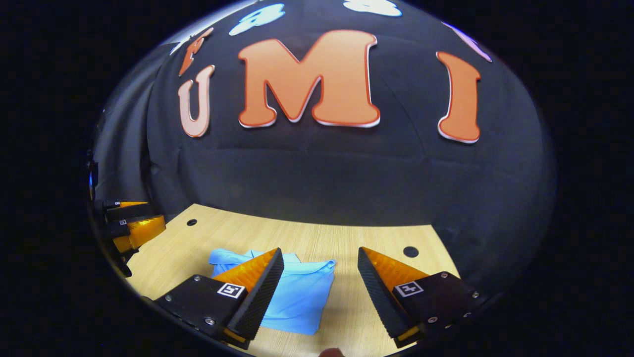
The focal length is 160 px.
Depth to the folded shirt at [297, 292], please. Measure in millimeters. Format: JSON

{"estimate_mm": 265}

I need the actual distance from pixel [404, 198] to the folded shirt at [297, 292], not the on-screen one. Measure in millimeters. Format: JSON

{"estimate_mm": 390}

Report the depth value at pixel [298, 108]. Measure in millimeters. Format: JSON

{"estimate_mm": 326}

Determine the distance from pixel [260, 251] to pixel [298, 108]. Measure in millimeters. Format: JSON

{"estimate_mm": 444}

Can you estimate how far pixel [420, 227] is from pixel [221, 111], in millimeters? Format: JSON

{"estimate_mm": 776}

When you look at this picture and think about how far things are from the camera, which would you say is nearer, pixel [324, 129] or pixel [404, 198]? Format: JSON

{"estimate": "pixel [324, 129]"}

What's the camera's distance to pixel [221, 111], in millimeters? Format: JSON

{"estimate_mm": 362}

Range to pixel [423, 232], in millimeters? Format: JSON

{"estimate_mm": 436}

